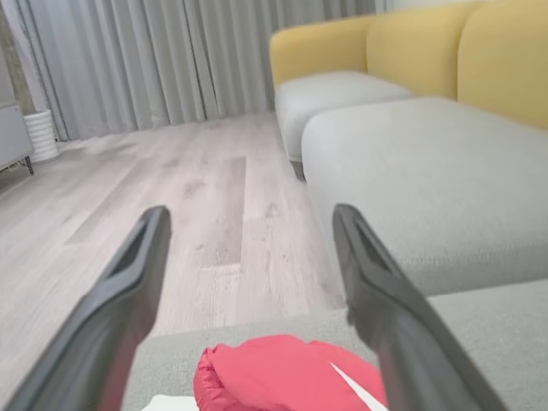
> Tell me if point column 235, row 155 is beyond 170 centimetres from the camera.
yep
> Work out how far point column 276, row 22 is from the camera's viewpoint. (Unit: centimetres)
roughly 340 centimetres
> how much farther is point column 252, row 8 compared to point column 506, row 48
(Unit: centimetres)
roughly 211 centimetres
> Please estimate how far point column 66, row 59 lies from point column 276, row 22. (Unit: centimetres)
roughly 183 centimetres
